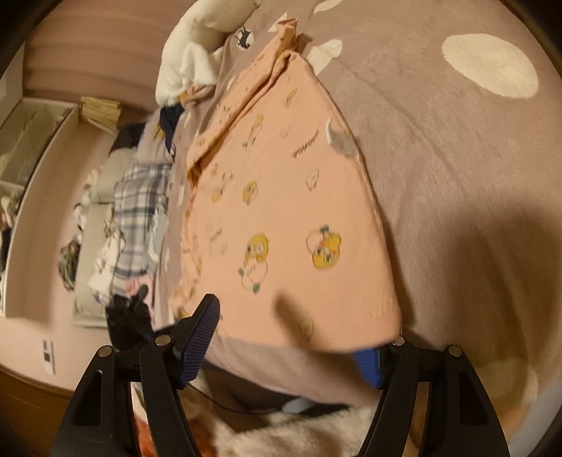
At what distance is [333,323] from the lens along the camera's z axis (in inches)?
4.22

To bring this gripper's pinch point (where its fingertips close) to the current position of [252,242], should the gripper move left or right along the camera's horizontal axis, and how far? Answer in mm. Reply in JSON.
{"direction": "left", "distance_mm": 24}

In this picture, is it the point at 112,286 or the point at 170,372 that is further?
the point at 112,286

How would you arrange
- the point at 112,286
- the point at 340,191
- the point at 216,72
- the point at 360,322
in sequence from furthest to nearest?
the point at 112,286, the point at 216,72, the point at 340,191, the point at 360,322

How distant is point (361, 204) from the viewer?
10.8 centimetres

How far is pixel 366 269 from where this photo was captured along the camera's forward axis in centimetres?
10.0

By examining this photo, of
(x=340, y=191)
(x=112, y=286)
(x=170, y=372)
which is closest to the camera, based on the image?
(x=170, y=372)

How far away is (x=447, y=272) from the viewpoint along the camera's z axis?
0.07 metres

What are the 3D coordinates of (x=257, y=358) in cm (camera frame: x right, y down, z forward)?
(-1.8, 9.4, 15.8)

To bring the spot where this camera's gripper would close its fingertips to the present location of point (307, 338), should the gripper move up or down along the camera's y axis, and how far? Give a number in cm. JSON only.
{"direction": "down", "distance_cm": 2.0}

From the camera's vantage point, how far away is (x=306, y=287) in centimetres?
12.9

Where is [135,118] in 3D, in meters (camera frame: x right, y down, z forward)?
(-1.193, -1.029, 1.276)

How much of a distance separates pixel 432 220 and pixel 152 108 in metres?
1.92

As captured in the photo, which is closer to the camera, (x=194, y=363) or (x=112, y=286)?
(x=194, y=363)

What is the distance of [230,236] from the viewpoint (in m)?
0.21

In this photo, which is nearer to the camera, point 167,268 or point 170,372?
point 170,372

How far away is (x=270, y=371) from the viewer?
5.74 inches

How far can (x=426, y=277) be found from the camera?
0.250ft

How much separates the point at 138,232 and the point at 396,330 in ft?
3.19

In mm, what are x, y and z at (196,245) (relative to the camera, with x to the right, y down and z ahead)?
(-122, 5, 305)

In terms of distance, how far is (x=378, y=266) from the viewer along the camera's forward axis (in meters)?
0.10

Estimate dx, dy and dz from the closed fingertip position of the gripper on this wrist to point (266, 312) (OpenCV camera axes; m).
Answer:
(-0.010, 0.015, 0.024)

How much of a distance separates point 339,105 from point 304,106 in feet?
0.12

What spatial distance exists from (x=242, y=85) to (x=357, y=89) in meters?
0.29

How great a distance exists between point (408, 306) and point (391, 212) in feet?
0.15

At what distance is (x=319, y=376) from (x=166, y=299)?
0.49m

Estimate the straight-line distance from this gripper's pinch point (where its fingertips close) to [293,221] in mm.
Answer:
54
